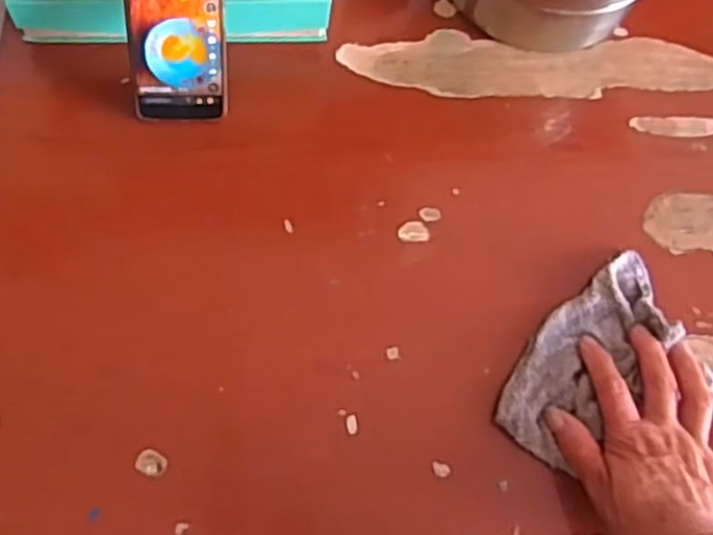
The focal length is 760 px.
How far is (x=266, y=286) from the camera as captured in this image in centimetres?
59.4

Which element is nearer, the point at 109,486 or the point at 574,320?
the point at 109,486

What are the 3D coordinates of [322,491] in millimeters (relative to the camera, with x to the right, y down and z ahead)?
(-28, 147, 555)

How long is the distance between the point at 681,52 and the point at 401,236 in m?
0.320

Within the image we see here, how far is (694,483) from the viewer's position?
1.782 feet

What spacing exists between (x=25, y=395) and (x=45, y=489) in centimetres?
6.6

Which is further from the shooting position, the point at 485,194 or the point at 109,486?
the point at 485,194

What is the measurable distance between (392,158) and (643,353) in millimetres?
230

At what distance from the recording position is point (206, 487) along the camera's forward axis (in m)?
0.546

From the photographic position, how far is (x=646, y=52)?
0.706m

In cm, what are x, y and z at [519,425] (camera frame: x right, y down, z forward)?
(10.7, 10.2, 57.6)

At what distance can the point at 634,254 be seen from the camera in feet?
2.062

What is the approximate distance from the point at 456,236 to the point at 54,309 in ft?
1.051

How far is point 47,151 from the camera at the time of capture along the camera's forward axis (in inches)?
23.97

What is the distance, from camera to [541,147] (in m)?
0.663

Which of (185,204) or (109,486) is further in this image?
(185,204)

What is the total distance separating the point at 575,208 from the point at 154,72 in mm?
360

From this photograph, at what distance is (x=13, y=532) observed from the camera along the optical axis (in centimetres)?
51.9

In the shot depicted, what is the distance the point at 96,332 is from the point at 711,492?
0.426 meters

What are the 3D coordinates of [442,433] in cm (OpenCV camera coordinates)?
(5.6, 11.1, 58.2)

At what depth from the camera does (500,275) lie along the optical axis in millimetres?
627
